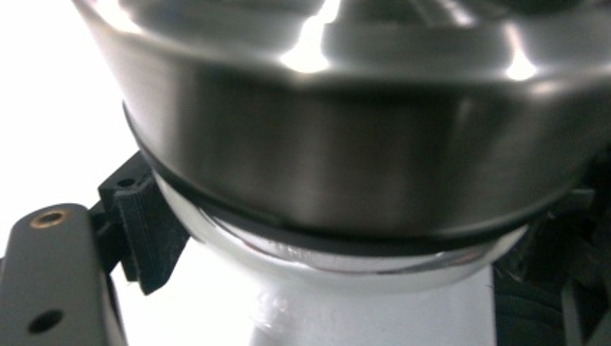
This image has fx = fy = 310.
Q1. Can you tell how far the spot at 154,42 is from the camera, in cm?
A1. 4.9 centimeters

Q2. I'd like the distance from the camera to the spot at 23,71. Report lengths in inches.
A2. 9.8 inches

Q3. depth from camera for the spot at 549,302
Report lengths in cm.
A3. 17.5 centimeters

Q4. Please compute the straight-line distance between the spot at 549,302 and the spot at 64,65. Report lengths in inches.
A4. 15.1 inches

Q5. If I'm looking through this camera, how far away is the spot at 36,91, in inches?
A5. 9.4 inches

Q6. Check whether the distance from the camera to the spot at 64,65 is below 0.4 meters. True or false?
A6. True

